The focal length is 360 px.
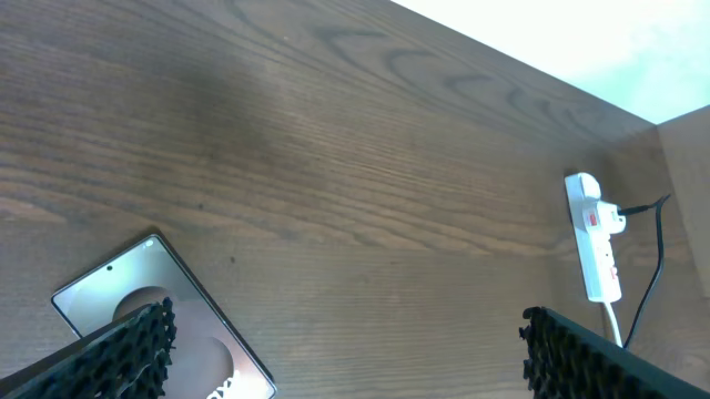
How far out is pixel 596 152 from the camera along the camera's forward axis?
69.1cm

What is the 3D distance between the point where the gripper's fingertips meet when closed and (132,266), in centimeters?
24.0

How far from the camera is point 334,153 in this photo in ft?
1.291

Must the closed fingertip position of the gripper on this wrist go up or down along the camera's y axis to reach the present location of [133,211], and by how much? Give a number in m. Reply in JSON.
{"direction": "up", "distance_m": 0.025}

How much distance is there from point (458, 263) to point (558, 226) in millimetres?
232

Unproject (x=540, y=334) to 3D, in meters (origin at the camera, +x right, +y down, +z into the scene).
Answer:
(0.046, 0.034, 0.090)

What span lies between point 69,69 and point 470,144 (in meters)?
0.453

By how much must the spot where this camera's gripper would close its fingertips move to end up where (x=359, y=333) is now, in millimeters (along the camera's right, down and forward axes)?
(3, 98, 259)

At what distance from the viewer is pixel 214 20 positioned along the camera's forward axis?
1.194 feet

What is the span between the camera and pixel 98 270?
0.256 m

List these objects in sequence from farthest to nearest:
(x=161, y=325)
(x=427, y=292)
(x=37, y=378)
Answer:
(x=427, y=292), (x=161, y=325), (x=37, y=378)

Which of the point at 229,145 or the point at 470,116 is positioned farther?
the point at 470,116

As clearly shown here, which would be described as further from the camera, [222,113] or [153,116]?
[222,113]

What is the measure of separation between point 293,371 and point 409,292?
0.148m

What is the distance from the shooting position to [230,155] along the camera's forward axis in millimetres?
336

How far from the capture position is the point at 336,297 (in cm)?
35.2

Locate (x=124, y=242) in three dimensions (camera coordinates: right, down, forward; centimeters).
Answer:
(-18.1, 3.3, 27.7)

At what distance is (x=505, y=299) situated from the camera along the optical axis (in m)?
0.465

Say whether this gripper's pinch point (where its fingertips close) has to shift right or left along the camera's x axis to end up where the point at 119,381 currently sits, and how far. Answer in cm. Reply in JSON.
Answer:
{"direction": "left", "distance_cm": 4.9}

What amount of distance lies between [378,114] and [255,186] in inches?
7.19

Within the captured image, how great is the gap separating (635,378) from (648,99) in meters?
0.951

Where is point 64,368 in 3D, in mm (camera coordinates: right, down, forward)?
(-52, 30, 63)

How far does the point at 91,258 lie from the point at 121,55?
6.94 inches

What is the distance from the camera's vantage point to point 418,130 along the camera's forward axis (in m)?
0.468

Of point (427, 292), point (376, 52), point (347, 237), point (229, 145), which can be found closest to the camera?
point (229, 145)

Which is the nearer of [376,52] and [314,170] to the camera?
[314,170]

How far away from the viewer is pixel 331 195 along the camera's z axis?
0.379 metres
